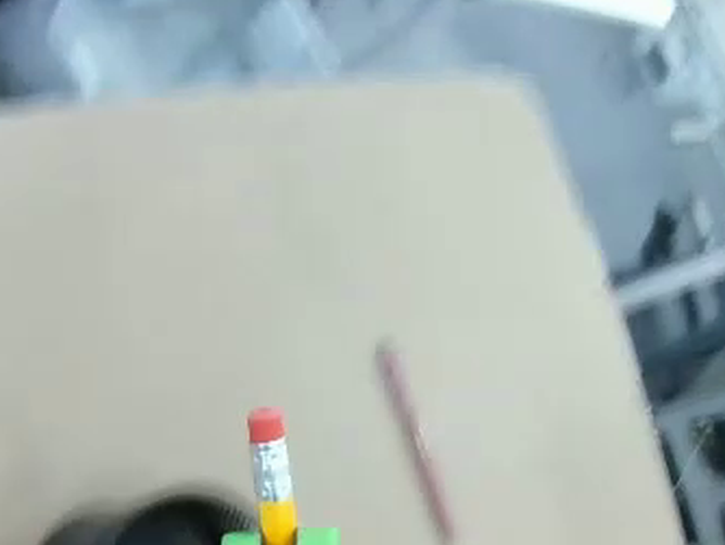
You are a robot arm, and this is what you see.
What's the camera-distance offset of point (157,129) beyond the pencil at pixel (272,487)?

approximately 31.3 centimeters

Can you tell me which is farther away, point (721,402) or point (289,368)?

point (721,402)

please estimate depth for point (700,179)

approximately 334.0 centimeters

how far apart point (700,179) and the pencil at pixel (272,487)

approximately 358.4 centimeters

How far does point (94,74) lie from the point of view of this shot?

approximately 146.4 centimeters

Along the viewing direction, how far away is point (270,472)?

approximately 14.1 centimeters

Find the distance between point (157,129) and point (270,472).

approximately 35.2 centimeters

